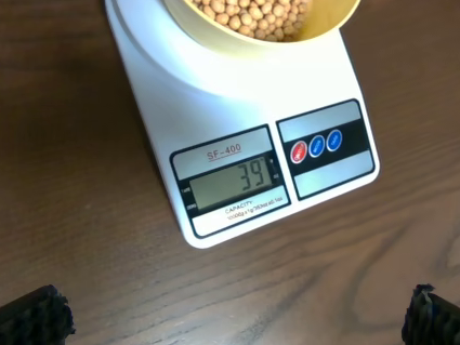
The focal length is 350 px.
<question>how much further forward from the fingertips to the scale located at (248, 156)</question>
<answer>14.0 centimeters</answer>
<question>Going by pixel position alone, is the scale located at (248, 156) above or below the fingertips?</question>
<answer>Above</answer>
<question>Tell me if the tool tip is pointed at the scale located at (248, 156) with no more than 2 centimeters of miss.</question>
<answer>Yes</answer>
